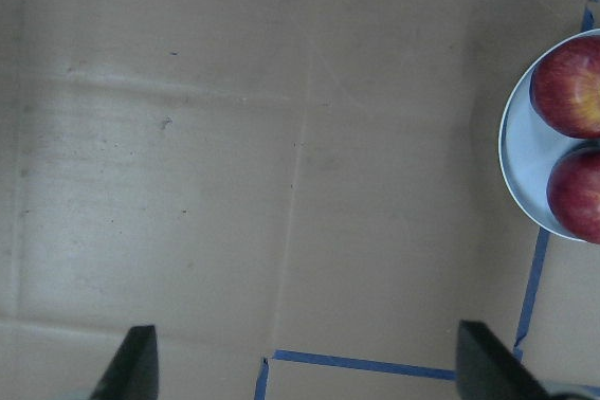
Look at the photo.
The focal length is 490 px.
[request] how far left-right is the paler apple at pixel 567,80 relative to the hand
[reply] right by 20.6 cm
[request] tell me up or down in the wrist image to point at the paler apple at pixel 567,80
[reply] up
